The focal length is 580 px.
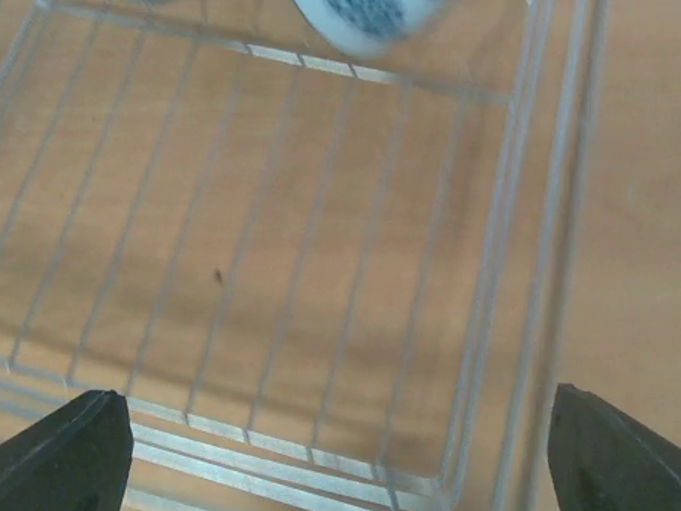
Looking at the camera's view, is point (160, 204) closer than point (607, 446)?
No

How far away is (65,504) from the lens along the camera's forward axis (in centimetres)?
7.8

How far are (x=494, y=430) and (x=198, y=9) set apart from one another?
0.973 ft

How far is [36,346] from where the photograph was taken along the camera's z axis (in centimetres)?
30.4

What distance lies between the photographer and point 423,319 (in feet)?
0.99

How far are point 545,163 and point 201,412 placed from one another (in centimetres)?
22.7

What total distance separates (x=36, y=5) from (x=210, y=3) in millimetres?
113

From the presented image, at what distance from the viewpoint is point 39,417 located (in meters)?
0.29

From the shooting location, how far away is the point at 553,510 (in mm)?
279

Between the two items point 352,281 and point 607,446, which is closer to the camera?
point 607,446

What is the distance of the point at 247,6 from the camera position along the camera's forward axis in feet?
1.16

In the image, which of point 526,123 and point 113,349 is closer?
point 113,349

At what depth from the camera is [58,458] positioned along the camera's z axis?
0.241ft

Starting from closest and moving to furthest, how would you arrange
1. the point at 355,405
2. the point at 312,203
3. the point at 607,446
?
the point at 607,446, the point at 355,405, the point at 312,203

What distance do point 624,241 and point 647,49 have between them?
12.3 cm

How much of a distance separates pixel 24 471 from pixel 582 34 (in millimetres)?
365

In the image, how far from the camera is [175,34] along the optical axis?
349mm

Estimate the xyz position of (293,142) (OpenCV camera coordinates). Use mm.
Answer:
(-27, -65, 329)

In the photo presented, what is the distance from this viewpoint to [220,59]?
1.127 ft

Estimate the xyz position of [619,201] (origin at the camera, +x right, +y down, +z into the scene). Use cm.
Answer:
(15.2, -3.0, 31.5)

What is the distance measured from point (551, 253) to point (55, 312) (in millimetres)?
265

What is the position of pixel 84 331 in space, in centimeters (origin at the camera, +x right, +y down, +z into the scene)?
(-13.3, 3.9, 30.4)

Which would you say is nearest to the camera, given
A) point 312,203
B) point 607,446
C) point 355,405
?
point 607,446
